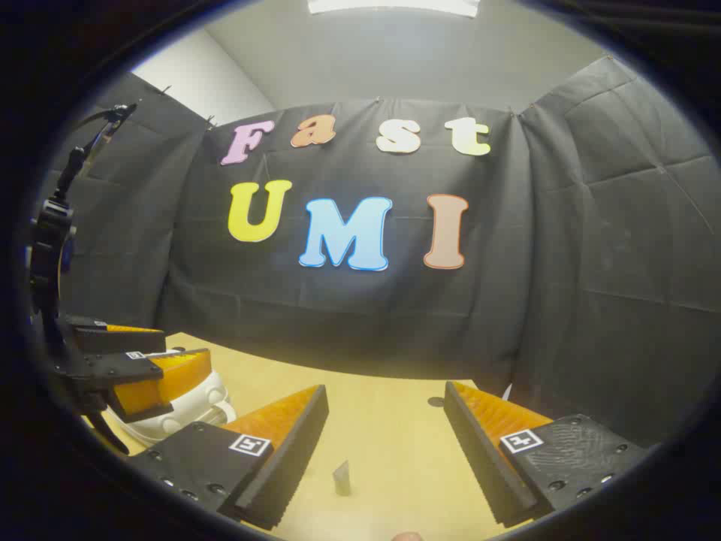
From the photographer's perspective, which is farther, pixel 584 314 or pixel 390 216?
pixel 390 216

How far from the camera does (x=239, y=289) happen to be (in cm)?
91.8

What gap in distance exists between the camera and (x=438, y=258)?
2.600 feet

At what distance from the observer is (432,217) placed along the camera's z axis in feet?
2.623

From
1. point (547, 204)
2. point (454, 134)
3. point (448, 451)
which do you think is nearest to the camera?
point (448, 451)

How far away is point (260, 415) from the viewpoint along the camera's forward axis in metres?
0.099

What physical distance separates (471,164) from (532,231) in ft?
1.248

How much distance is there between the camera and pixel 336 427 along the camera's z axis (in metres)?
0.413

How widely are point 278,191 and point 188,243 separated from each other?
1.856ft

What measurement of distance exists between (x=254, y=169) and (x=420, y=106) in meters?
0.824

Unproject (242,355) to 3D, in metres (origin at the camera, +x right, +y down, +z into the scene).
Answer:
(-0.422, 0.331, 0.717)

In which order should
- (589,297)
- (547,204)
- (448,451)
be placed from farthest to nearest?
(547,204), (589,297), (448,451)

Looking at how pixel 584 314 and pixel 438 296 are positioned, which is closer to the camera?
pixel 584 314

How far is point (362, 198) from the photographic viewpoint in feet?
2.779

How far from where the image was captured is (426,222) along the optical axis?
0.803 m

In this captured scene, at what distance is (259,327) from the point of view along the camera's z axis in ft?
2.947

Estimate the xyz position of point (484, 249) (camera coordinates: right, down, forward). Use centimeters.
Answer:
(43.5, -8.6, 76.2)

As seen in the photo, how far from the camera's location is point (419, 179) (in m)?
0.812

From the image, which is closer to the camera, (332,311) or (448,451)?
(448,451)

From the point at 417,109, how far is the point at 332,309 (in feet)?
3.429

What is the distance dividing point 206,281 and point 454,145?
1260 mm

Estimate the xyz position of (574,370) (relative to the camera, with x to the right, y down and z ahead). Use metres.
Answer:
(0.595, 0.319, 0.405)

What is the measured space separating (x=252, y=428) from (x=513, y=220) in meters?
0.926
